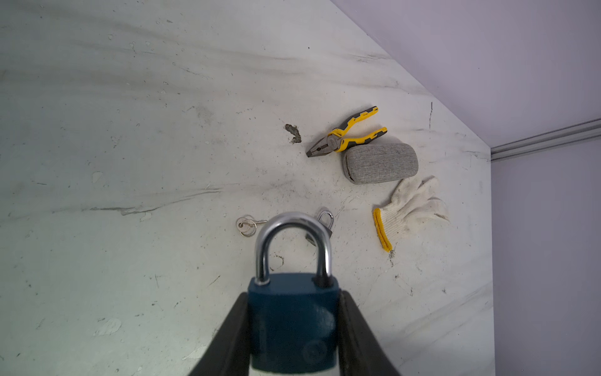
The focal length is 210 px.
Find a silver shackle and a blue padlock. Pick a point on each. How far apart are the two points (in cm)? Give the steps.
Silver shackle: at (295, 218), depth ≈ 8.4 cm
Blue padlock: at (293, 300), depth ≈ 8.1 cm
Difference across the image ≈ 2.9 cm
Depth difference = 8.4 − 8.1 = 0.3 cm
Distance = √(difference across the image² + depth difference²) = √(2.9² + 0.3²) = 2.9 cm
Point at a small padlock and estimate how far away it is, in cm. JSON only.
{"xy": [324, 212], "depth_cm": 30.6}
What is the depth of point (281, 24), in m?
0.334
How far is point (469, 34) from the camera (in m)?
0.402
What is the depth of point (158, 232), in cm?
21.7
